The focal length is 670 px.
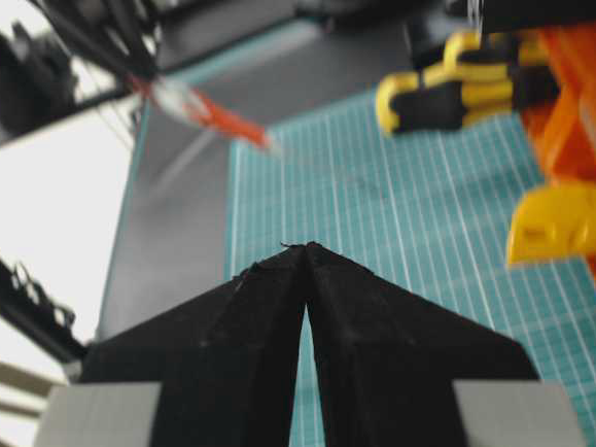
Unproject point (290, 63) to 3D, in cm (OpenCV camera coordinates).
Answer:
(-0.8, -17.2, 72.5)

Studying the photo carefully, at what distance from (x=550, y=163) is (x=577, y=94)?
0.318ft

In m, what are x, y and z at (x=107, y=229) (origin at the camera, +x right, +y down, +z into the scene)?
(-0.199, 0.006, 0.697)

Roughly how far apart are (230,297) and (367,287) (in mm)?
23

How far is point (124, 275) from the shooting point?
614 mm

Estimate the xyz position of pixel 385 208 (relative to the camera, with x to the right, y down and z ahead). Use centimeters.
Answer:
(7.0, -1.2, 53.6)

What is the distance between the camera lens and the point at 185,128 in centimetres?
72.6

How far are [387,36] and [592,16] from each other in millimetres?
512

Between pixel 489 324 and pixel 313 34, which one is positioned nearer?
pixel 489 324

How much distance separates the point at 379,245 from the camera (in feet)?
1.687

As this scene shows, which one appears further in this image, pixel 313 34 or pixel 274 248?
pixel 313 34

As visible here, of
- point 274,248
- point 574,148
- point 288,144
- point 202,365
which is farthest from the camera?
point 288,144

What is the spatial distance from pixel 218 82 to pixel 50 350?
0.362 meters

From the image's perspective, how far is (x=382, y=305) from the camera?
0.097 meters

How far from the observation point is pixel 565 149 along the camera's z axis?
28.5cm

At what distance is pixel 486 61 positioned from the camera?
0.328 meters

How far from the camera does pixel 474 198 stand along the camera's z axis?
1.662ft

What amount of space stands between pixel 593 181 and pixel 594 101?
0.119 m

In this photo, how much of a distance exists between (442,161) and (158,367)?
494 millimetres

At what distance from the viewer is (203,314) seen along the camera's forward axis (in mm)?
92

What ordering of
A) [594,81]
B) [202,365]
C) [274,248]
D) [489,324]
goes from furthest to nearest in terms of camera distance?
[274,248], [489,324], [594,81], [202,365]

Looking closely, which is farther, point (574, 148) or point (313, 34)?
point (313, 34)

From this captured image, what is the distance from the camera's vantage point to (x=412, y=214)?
1.708ft
